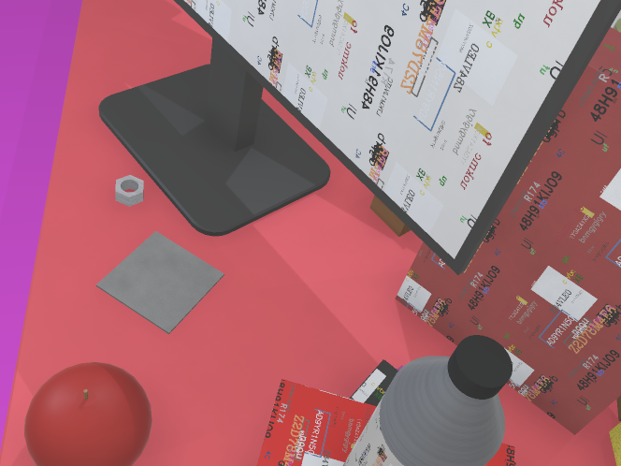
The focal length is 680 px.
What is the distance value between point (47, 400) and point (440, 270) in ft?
1.068

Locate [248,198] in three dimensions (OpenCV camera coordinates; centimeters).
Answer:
(-6.2, -3.4, 68.6)

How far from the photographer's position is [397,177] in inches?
20.62

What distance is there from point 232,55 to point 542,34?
0.329 meters

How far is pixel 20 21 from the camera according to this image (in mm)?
2158

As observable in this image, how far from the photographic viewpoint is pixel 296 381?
0.578 metres

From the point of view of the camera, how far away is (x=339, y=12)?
1.638 feet

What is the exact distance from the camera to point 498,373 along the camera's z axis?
341 mm

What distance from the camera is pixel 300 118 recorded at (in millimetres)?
592

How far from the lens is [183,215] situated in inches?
26.18

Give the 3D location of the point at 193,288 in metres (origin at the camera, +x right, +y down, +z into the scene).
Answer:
(-0.105, 0.050, 0.615)

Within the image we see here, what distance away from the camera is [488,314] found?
0.581 metres

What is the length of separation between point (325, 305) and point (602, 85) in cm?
31.6

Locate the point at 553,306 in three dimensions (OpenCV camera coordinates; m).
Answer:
(0.190, 0.057, 0.531)

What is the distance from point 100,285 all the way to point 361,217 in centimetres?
26.8

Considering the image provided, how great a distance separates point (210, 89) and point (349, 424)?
0.375 meters

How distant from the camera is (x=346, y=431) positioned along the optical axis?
0.509 metres

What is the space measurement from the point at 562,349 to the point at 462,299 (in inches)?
3.60
